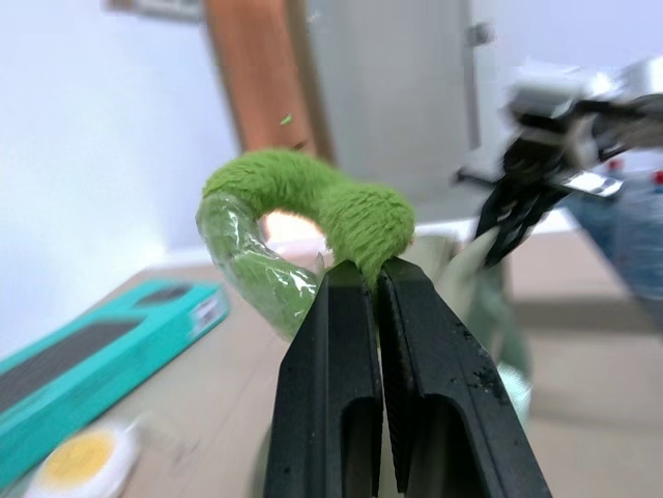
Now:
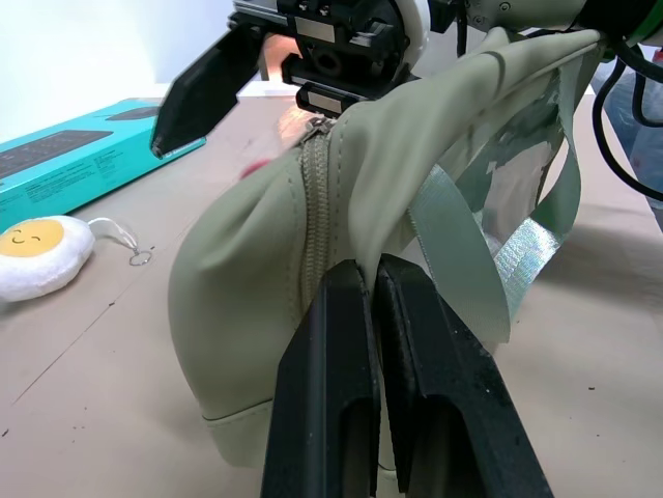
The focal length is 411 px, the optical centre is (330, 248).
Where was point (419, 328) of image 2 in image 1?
on the gripper
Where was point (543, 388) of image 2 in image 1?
out of view
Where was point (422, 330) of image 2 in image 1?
on the gripper
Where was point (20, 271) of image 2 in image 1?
out of view
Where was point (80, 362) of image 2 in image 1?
out of view
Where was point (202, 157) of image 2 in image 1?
[226, 331]
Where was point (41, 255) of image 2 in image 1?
[89, 481]
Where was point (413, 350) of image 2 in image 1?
on the gripper
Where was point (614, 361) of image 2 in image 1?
out of view
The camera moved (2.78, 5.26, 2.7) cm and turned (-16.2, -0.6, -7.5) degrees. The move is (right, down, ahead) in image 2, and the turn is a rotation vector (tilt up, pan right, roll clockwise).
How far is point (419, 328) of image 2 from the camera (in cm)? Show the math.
Same point in image 1: it moves with the camera, so can't triangulate
Estimated depth ≈ 6.8 cm
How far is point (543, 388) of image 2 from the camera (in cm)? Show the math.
Same point in image 1: out of view, so can't triangulate
Estimated depth ≈ 21.3 cm
